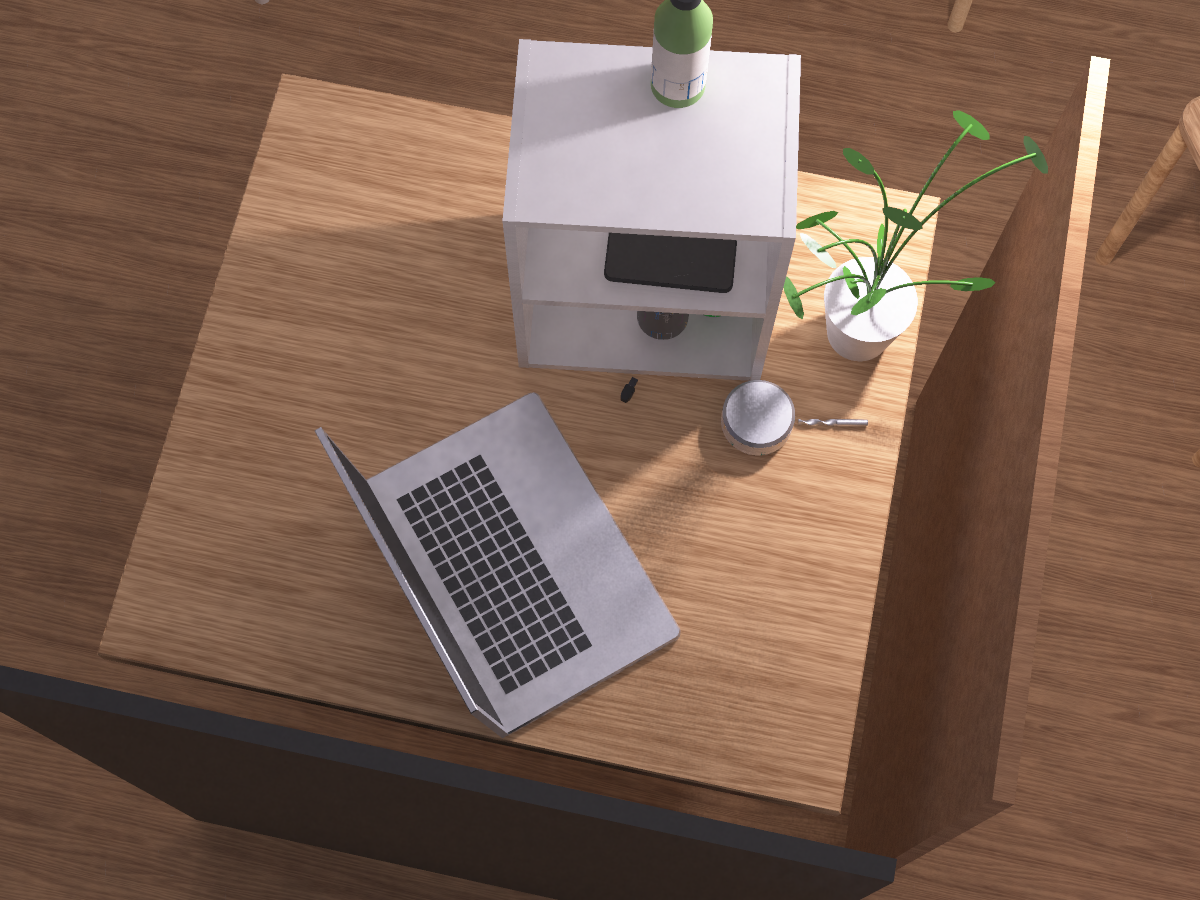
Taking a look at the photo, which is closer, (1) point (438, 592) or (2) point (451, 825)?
(2) point (451, 825)

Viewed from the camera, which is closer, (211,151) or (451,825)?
(451,825)

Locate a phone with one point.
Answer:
[671, 261]

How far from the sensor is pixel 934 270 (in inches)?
110.45

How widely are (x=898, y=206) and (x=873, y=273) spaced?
0.177 m

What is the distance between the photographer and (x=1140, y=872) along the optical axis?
2.479 m

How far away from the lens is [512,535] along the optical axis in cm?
192.2

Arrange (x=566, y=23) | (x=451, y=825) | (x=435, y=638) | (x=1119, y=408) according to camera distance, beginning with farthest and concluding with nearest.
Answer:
(x=566, y=23), (x=1119, y=408), (x=451, y=825), (x=435, y=638)

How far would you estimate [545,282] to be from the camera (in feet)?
5.995

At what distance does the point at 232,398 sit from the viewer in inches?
78.38

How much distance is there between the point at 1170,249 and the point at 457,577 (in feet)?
5.014

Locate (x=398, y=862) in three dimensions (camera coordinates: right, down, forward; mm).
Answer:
(-294, 602, 2438)

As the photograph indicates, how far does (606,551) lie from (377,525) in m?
0.307

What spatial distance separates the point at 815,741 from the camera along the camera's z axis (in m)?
1.858

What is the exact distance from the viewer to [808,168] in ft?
9.412

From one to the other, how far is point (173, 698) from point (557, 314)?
978mm

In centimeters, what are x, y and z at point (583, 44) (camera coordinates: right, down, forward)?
(-1.7, -41.6, 171.5)

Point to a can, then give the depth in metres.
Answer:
[757,417], 1.948 metres

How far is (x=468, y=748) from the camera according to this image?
8.322 ft
